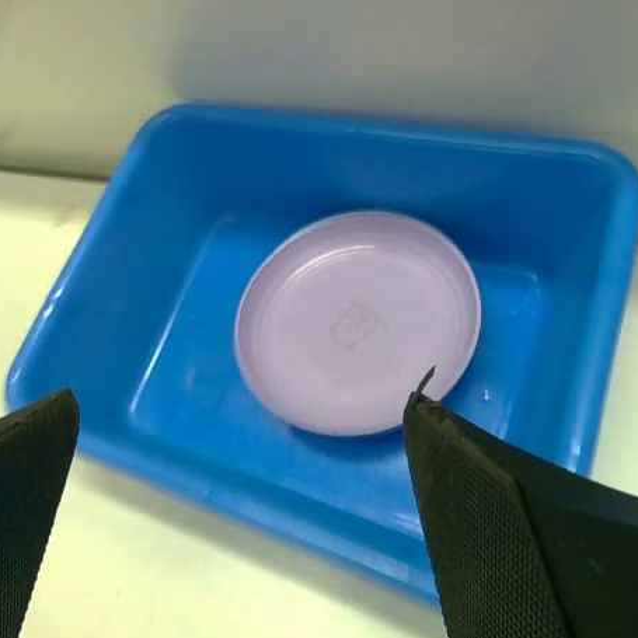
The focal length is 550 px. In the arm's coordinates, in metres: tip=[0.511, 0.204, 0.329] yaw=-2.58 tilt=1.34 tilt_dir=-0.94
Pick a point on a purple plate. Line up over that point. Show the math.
Purple plate: pixel (358, 320)
Where the gripper would land: (367, 528)
Offset right in the image ~ 0.004 m
Offset up in the image ~ 0.172 m
Image right, in the arm's axes = (cos(yaw), sin(yaw)) = (cos(-2.58), sin(-2.58)) = (-0.846, -0.533)
Image up, in the arm's axes = (-sin(yaw), cos(yaw)) = (0.533, -0.846)
Move = offset right * image right + offset up * image up = 0.004 * (-0.846, -0.533) + 0.172 * (0.533, -0.846) = (0.088, -0.148) m
New position = tip + move = (0.511, 0.204) + (0.088, -0.148) = (0.599, 0.056) m
Length of the move = sqrt(0.088**2 + (-0.148)**2) = 0.172 m
Lined up to begin with (within 0.02 m)? 0.172 >= 0.02, so no
